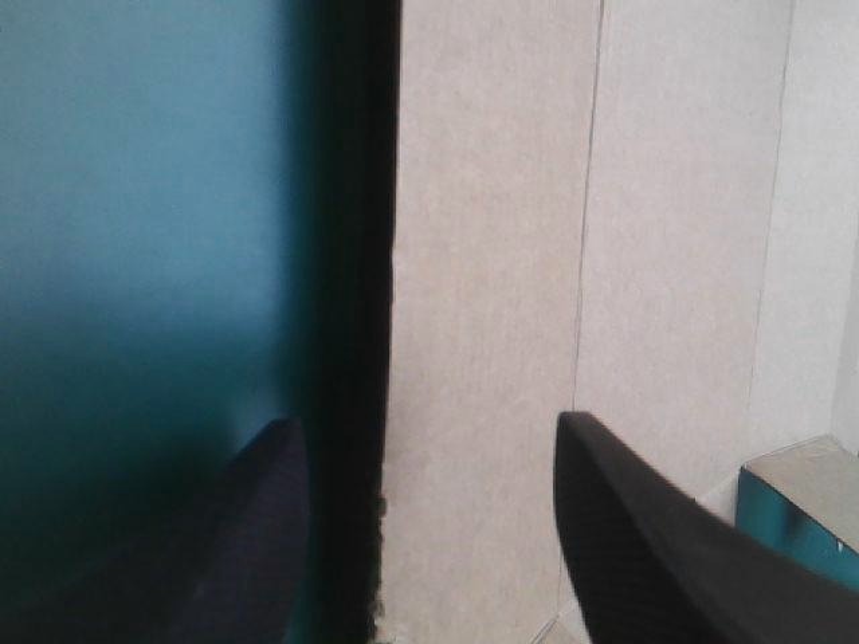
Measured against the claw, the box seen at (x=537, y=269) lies right.
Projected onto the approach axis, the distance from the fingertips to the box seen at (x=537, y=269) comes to 8.0cm.
